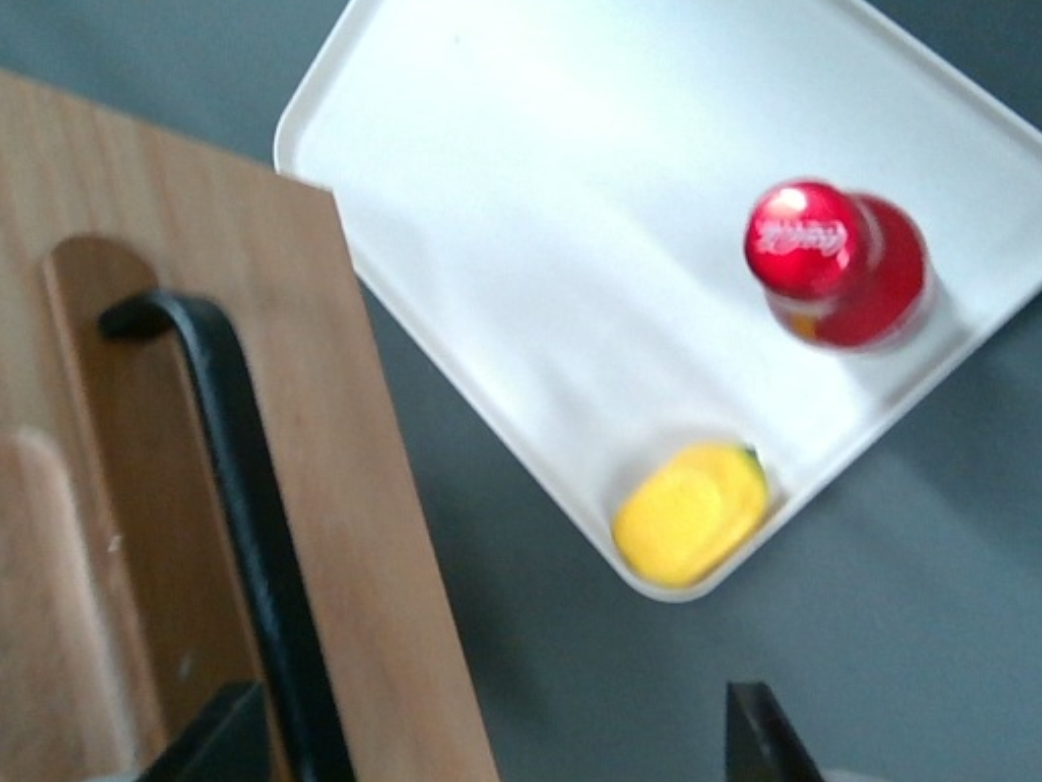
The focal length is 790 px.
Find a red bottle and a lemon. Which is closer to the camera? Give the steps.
Red bottle: pixel (837, 258), depth ≈ 20.3 cm
Lemon: pixel (693, 512), depth ≈ 36.7 cm
Compare the depths: 20.3 < 36.7
Answer: red bottle
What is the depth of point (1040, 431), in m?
0.329
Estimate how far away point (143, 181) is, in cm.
20.0
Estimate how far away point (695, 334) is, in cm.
39.1
